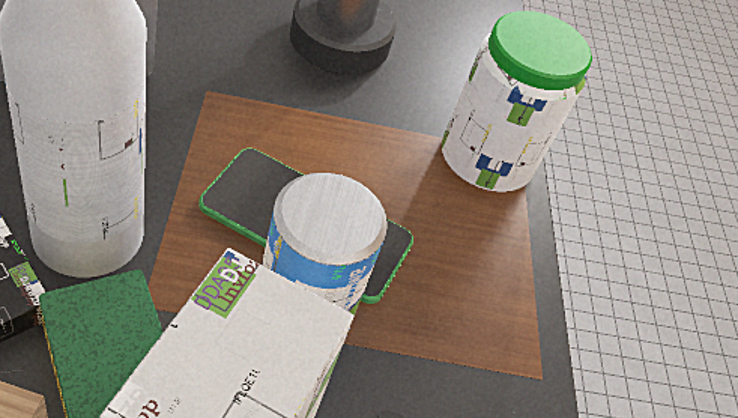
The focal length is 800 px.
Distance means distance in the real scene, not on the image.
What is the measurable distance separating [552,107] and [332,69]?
0.210 meters

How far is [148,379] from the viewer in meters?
0.315

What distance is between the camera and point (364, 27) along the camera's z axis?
0.699 m

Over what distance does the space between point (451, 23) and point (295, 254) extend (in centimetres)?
43.3

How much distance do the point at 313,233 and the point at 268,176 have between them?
7.01 inches

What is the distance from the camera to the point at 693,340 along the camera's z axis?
143.4 cm

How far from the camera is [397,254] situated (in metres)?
0.590

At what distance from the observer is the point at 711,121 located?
1838mm

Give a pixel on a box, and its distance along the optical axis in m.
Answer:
(221, 402), 0.316 m

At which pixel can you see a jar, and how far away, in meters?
(516, 99), 0.581 meters

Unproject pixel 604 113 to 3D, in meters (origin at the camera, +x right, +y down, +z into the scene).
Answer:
(0.517, -0.210, 1.774)

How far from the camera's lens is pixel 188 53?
68.8 cm

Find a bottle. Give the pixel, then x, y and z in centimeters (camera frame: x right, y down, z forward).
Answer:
[74,60], at (-14.7, -7.4, 38.7)

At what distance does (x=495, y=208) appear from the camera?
65.2 centimetres

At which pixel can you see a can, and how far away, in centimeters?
(326, 236), 44.3 centimeters

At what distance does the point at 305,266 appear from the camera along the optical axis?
0.442 metres

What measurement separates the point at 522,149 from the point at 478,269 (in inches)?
3.87

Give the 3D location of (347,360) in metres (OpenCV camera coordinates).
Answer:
(-0.014, 0.100, 0.538)
